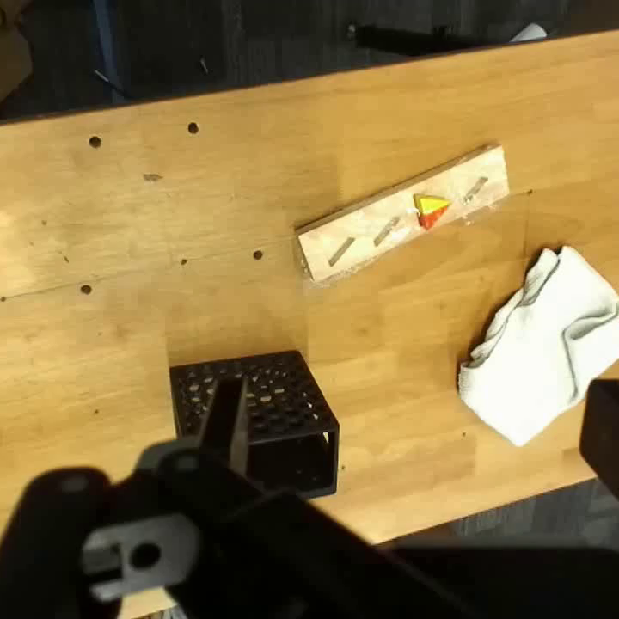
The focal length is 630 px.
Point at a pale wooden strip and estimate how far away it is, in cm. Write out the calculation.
Pixel: (364, 235)
Opposite edges: (303, 259), (505, 169)
Size in the image = sqrt((505 - 303)**2 + (259 - 169)**2) = 221 px
Real size ~ 21.7 cm
Distance from the camera = focal length * real size / size in the image = 630 * 21.7 / 221 = 61.9 cm
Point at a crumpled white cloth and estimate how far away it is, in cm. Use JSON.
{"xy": [540, 353], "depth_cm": 73.6}
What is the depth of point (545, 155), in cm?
63.3
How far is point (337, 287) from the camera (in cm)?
63.8
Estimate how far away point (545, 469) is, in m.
0.86
